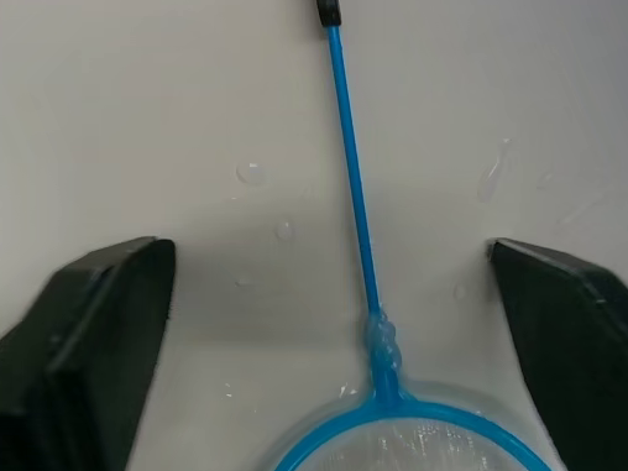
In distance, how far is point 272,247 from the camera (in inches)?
3.93

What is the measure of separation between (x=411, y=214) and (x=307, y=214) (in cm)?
2.2

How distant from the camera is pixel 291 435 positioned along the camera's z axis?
0.11 m

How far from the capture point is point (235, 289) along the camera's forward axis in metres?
0.10

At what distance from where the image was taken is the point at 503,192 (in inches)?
3.93

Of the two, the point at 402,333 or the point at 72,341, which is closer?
the point at 72,341

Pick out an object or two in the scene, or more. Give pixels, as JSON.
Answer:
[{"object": "net", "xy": [382, 352]}]

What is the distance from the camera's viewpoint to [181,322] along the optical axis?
0.336 ft

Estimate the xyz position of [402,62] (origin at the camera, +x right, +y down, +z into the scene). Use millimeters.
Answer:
(17, -34, 94)

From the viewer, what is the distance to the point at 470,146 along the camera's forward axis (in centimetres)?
9.8

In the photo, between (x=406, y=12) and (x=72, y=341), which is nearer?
(x=72, y=341)

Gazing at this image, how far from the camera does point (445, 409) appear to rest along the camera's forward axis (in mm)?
105

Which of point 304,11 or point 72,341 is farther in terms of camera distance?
point 304,11

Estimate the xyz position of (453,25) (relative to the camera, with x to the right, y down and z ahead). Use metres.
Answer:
(0.027, -0.041, 0.092)

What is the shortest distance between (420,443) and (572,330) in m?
0.05

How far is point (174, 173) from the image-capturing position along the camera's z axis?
0.10 metres

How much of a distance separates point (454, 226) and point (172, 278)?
2.27 inches

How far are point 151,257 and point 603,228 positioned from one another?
91mm
